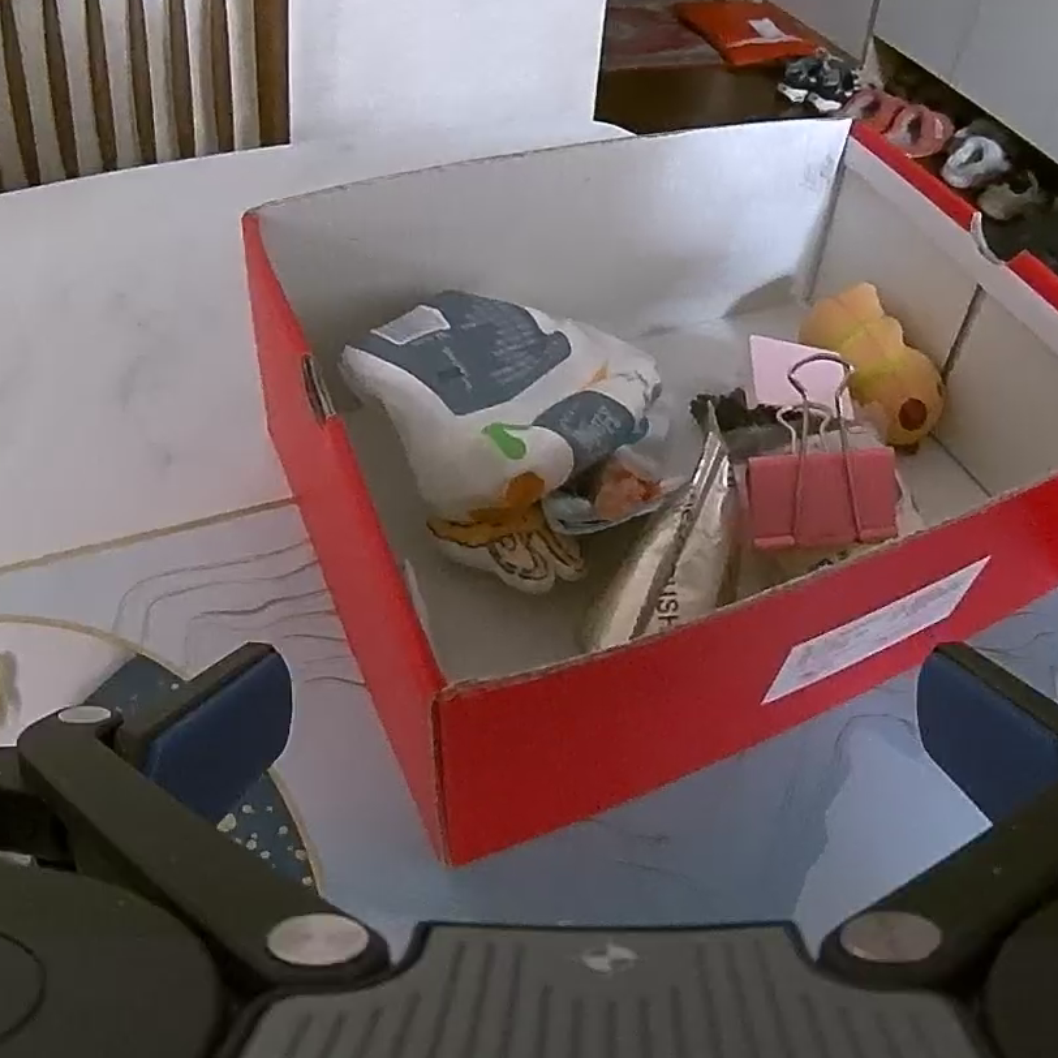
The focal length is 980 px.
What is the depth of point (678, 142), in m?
0.393
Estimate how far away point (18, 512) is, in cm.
34.4
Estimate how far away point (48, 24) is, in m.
0.952
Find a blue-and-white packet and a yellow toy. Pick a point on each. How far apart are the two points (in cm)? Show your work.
Blue-and-white packet: pixel (500, 386), depth ≈ 34.2 cm
Yellow toy: pixel (878, 360), depth ≈ 40.1 cm
Gap in the image plane ≈ 15.2 cm
Depth gap = 40.1 - 34.2 = 5.9 cm
Total distance = sqrt(gap in the image plane^2 + depth gap^2) = sqrt(15.2^2 + 5.9^2) = 16.3 cm
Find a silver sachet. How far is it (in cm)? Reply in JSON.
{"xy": [676, 562], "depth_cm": 27.7}
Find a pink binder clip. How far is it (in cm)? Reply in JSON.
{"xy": [820, 484], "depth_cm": 32.3}
